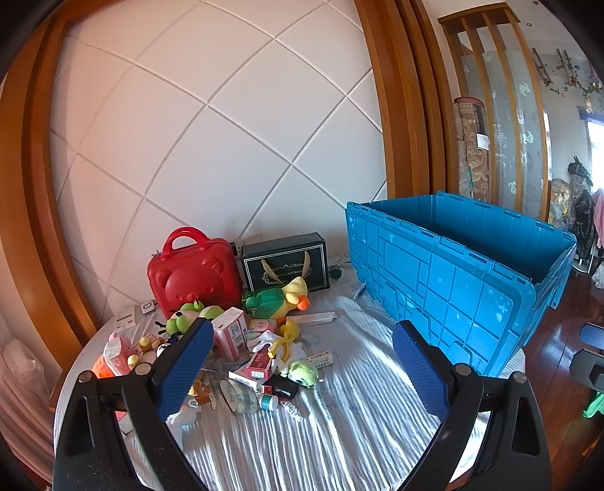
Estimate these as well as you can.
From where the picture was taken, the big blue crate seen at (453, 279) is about 30.1 cm away.
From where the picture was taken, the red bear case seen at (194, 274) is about 64.4 cm away.
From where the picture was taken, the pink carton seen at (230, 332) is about 51.4 cm away.
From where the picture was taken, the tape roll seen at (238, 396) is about 37.7 cm away.
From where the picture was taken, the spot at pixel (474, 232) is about 59.2 cm away.
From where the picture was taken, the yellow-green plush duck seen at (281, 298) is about 63.4 cm away.
